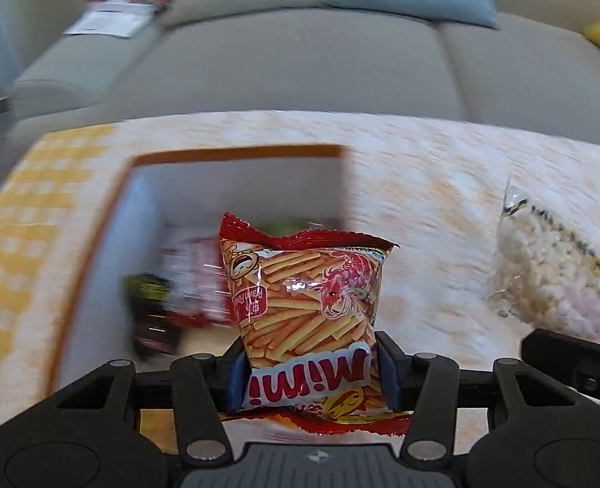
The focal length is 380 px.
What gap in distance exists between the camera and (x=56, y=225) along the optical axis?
455 mm

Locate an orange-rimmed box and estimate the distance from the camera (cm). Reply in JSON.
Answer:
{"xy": [235, 156], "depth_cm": 33.5}

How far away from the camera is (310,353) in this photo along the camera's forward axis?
0.386 feet

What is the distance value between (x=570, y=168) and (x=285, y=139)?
42.5 centimetres

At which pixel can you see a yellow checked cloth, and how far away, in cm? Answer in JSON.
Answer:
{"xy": [442, 167], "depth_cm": 45.6}

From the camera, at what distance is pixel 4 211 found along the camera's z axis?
49.0 centimetres

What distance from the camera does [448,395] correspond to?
0.251 ft

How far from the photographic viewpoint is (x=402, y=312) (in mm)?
344

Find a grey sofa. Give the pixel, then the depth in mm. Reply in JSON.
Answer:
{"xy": [316, 66], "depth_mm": 635}

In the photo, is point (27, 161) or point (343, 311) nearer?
point (343, 311)

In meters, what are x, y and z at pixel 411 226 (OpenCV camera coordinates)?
(0.123, -0.020, 0.403)

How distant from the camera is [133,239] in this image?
13.83 inches

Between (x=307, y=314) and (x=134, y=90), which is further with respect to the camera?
(x=134, y=90)

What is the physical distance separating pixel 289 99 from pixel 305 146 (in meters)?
0.305

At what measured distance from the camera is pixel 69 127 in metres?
0.648

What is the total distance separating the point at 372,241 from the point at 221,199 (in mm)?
256

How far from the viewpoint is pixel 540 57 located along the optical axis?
2.107 ft

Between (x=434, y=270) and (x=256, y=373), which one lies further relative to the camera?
(x=434, y=270)

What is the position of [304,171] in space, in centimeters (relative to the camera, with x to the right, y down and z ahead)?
(0.3, -6.7, 34.1)

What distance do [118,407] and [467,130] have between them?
0.555 meters
